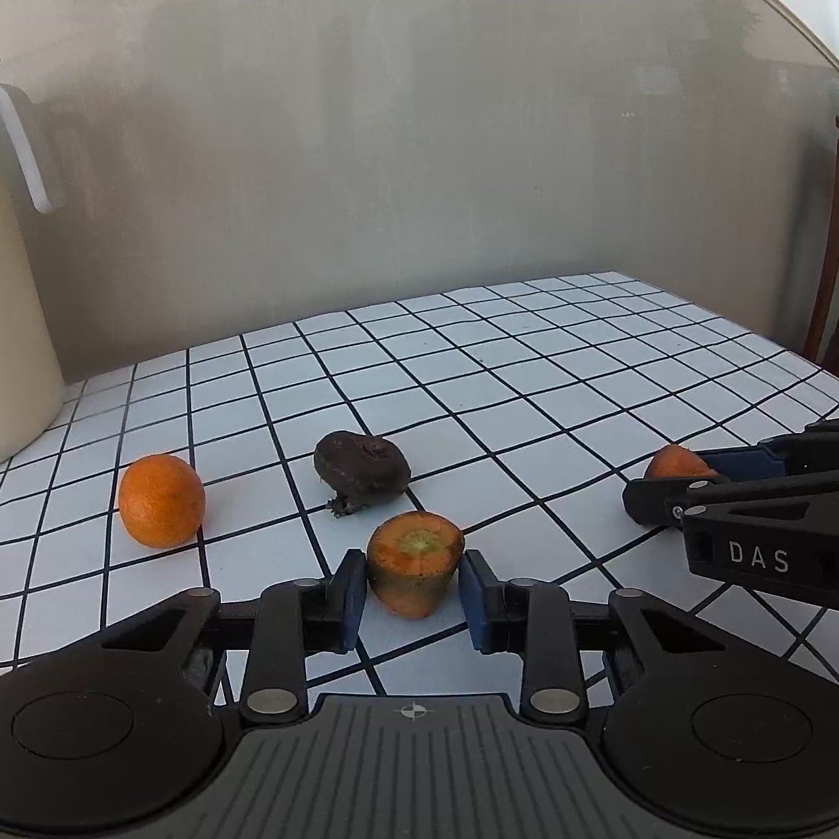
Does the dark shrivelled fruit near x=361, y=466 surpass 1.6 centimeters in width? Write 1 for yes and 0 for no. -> 1
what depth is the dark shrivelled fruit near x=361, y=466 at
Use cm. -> 20 centimeters
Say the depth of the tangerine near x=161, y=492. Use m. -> 0.17 meters
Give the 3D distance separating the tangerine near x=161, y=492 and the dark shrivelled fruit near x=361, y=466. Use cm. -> 8 centimeters
